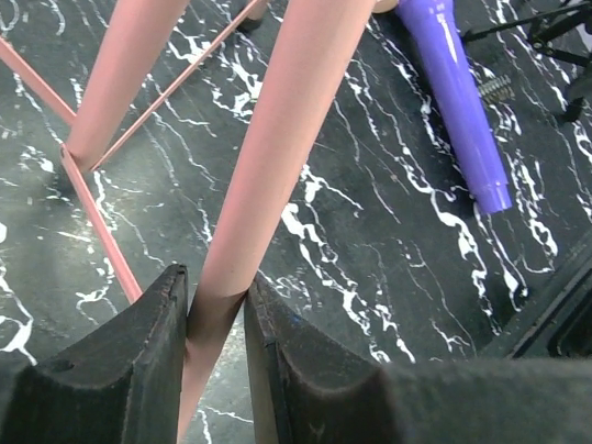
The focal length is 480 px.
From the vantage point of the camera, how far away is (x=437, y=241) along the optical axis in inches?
16.66

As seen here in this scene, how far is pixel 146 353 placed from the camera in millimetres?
79

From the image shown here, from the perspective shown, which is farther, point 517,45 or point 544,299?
point 517,45

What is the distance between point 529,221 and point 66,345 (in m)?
0.441

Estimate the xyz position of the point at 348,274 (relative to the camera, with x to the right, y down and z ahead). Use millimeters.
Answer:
(37, 39, 362)

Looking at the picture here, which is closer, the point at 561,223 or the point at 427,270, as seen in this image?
the point at 427,270

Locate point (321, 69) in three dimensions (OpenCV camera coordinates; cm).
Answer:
(0.4, -2.6, 8.3)

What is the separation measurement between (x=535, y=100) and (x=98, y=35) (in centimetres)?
46.9

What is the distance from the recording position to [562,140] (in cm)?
57.2

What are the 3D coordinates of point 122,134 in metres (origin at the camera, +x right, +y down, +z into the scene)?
(-0.110, -0.055, 0.288)

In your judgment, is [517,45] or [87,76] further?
[517,45]

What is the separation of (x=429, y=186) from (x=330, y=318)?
0.162 m

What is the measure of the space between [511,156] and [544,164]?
2.12 inches

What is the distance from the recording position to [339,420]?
0.046 meters

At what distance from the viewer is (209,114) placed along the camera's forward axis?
0.327 meters

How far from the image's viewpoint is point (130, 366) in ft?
0.230

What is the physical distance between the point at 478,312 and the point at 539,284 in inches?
3.78

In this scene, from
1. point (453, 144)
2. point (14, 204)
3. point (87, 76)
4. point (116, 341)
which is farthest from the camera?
point (453, 144)

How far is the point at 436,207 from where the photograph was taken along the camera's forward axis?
432 mm

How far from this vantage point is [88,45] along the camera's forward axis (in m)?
0.289

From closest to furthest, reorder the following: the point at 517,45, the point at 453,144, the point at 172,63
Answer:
the point at 172,63
the point at 453,144
the point at 517,45

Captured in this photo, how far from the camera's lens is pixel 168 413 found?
0.307 feet

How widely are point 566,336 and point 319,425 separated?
1.651 ft
